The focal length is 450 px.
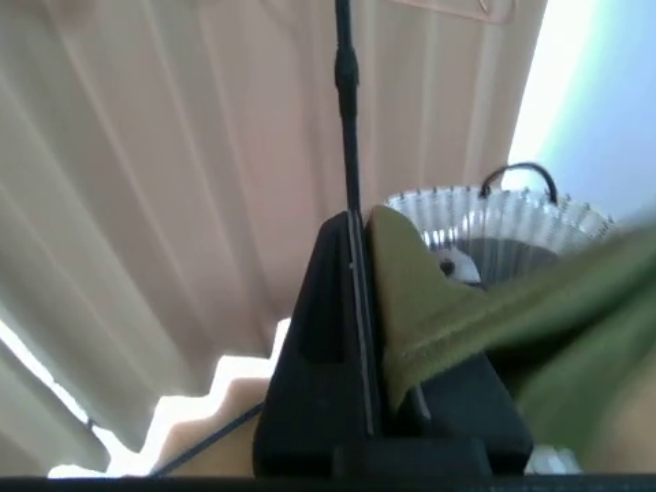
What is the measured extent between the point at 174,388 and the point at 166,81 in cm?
72.9

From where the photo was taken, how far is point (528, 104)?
1317 mm

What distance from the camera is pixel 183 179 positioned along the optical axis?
76.1cm

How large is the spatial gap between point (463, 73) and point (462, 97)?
0.219ft

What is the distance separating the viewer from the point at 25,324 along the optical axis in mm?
715

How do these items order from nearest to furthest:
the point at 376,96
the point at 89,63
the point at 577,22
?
the point at 89,63 < the point at 376,96 < the point at 577,22

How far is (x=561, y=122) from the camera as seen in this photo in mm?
1280

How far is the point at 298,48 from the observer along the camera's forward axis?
30.28 inches

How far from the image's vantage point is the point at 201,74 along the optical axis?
699 mm

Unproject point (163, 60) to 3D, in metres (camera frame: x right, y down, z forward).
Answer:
(-0.229, -0.258, 0.618)

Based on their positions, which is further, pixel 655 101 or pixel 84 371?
pixel 655 101

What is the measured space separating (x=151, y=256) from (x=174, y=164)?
0.190m

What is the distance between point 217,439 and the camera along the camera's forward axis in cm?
105.5

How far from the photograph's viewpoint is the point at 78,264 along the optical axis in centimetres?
74.4

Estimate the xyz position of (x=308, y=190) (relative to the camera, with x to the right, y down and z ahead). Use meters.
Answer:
(-0.044, -0.122, 0.975)

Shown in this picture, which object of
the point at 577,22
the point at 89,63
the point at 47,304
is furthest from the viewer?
the point at 577,22

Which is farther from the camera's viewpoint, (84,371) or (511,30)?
(511,30)

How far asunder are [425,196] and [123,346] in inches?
27.51

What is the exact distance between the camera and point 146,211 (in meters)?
0.783

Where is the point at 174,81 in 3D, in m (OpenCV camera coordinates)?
(-0.221, -0.237, 0.639)

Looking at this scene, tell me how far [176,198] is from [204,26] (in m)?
0.284

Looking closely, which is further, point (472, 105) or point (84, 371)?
point (472, 105)

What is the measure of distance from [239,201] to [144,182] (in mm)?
195
